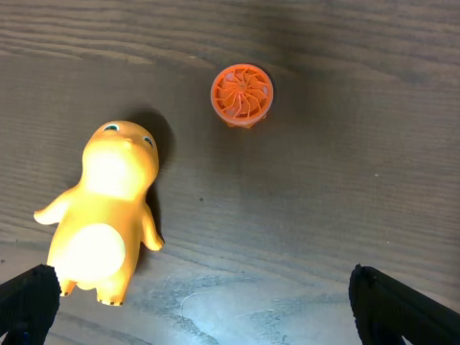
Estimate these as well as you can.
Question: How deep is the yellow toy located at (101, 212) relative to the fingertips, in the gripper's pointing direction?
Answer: 120 mm

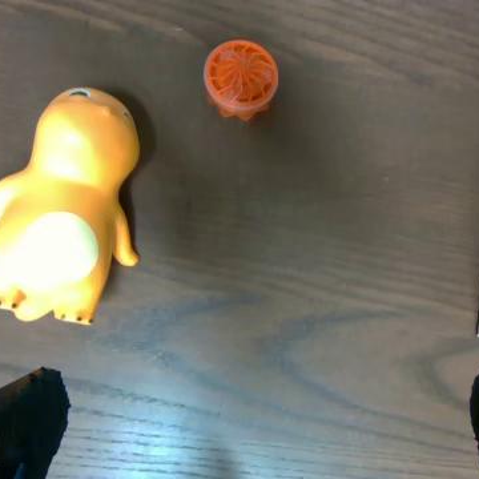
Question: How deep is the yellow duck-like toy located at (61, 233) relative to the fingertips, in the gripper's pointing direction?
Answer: 138 mm

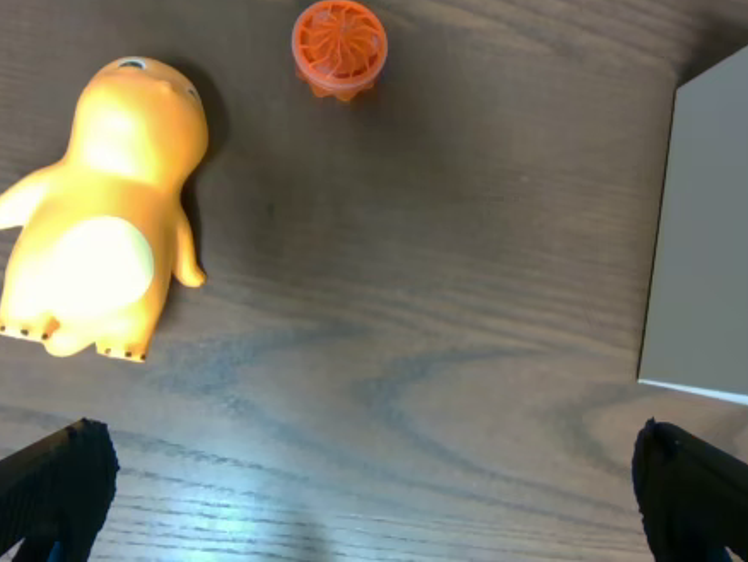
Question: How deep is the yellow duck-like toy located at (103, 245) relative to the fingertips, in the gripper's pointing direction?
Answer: 137 mm

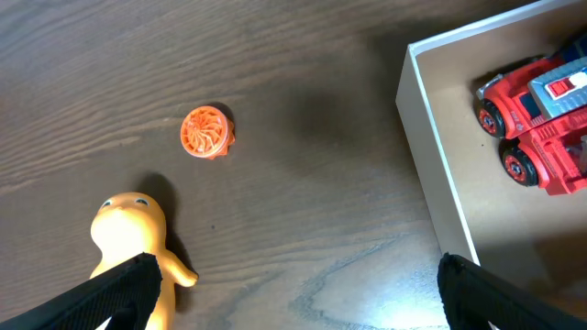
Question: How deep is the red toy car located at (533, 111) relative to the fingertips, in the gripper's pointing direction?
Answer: 124 mm

